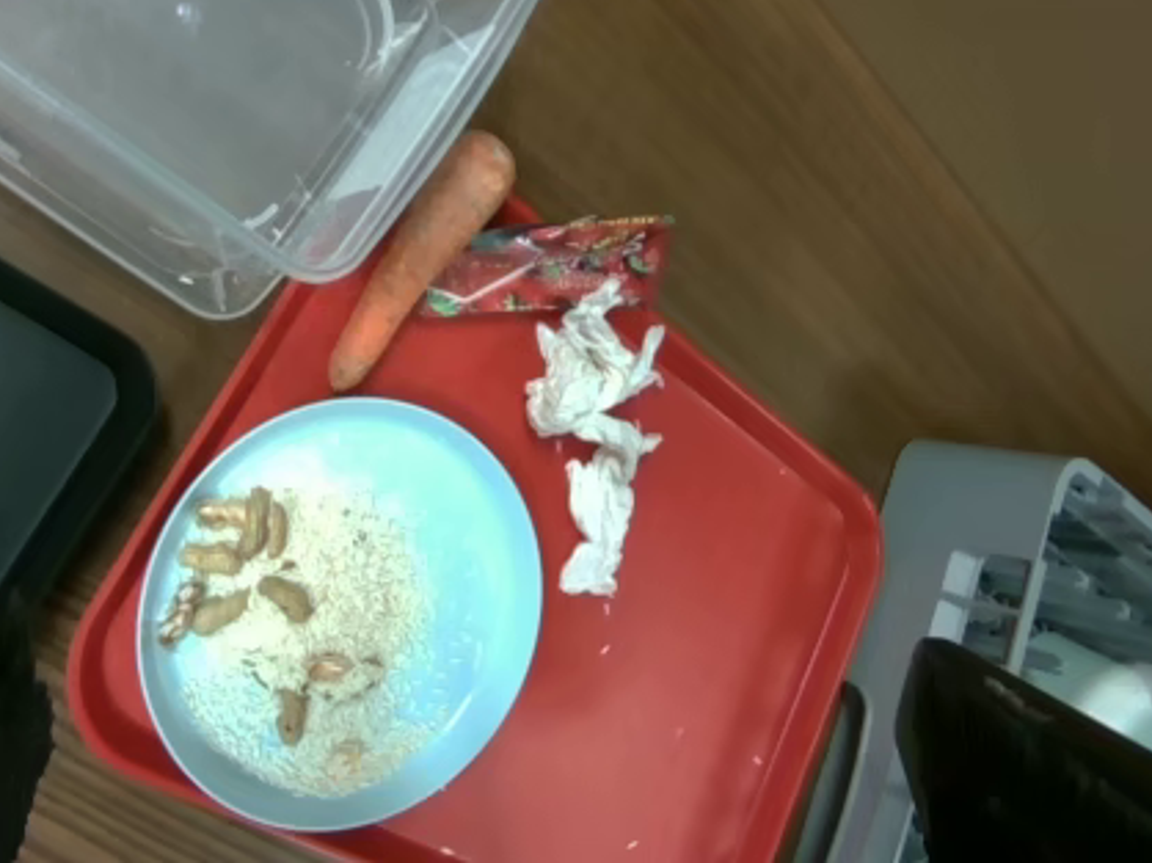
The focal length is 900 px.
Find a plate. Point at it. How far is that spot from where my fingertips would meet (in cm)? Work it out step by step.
Where the fingertips would meet: at (464, 685), depth ≈ 9.5 cm
Plate: at (414, 492), depth ≈ 41.4 cm
Ahead = object depth - fingertip depth = 41.4 - 9.5 = 31.9 cm
Right of the fingertips ≈ -2.6 cm
Down from the fingertips ≈ 2.3 cm
Straight-line distance = √(ahead² + right² + down²) = √(31.9² + (-2.6)² + 2.3²) = 32.1 cm
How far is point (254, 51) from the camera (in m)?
0.39
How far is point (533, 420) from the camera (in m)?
0.45
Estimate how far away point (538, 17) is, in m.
0.47
